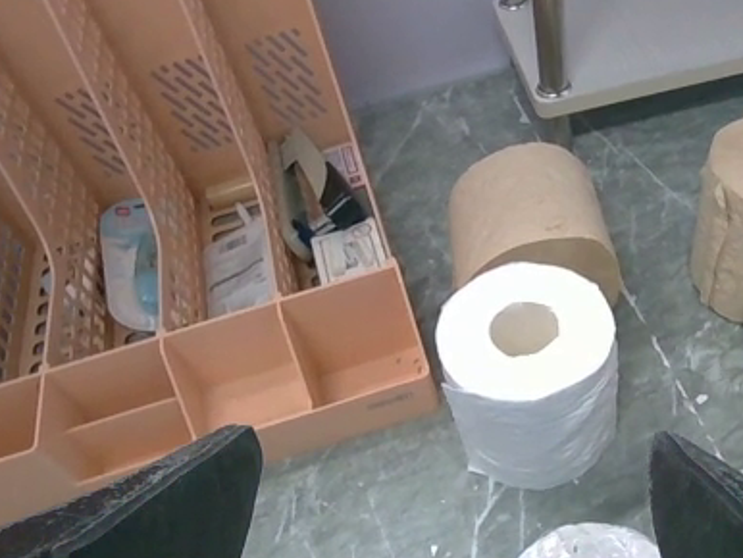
Would a 15 cm slot accommodate the white roll at x=528, y=331 widthwise?
Yep.
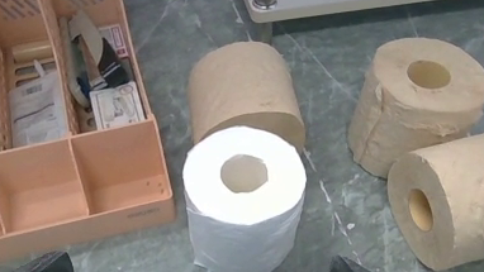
Would a 4.7 cm slot accommodate the tan roll at x=426, y=90 widthwise?
Nope.
